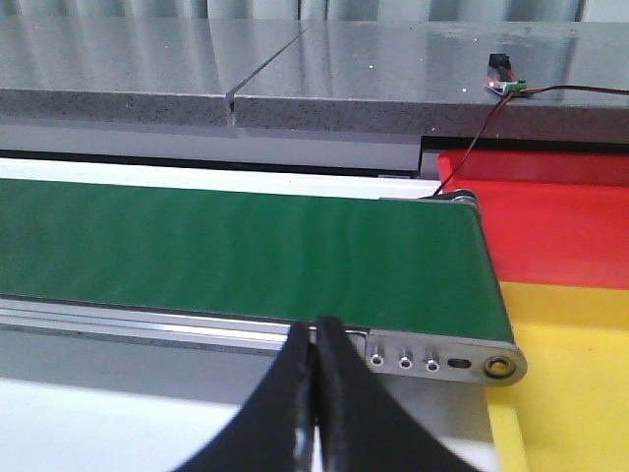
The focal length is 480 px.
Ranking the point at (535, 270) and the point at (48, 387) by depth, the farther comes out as the point at (535, 270).
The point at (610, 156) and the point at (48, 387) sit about 55.4 centimeters from each other.
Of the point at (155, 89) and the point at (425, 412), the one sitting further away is the point at (155, 89).
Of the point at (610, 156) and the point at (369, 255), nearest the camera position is the point at (369, 255).
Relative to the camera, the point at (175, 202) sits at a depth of 38.3 centimeters.
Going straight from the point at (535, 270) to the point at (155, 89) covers 45.3 centimeters.
